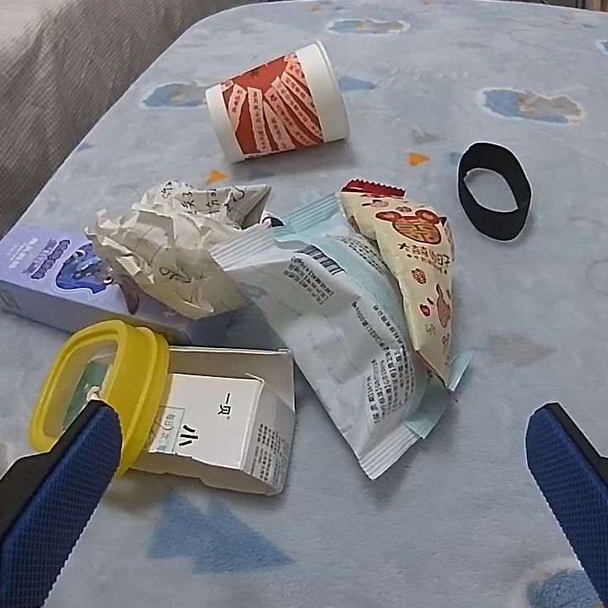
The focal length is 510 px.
[request] If the red-and-white paper cup and the yellow lid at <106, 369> traded places in a tray, with the red-and-white paper cup moving to where the yellow lid is, which way in the image would the red-and-white paper cup move, right or left?
[reply] left
[request] Suppose a detector swapped the horizontal pixel positions of the yellow lid and the snack packet at <317, 280>, with x growing rightward. Would the x-value it gives the yellow lid be too large or too small?
[reply] too large
[request] If a radar at the camera scanned the scene, which of the red-and-white paper cup or the snack packet at <317, 280> would give the shorter echo delay?
[reply] the snack packet
[request] Scrolling through this picture from its upper end, which of the red-and-white paper cup or the yellow lid do you come across first?
[reply] the red-and-white paper cup
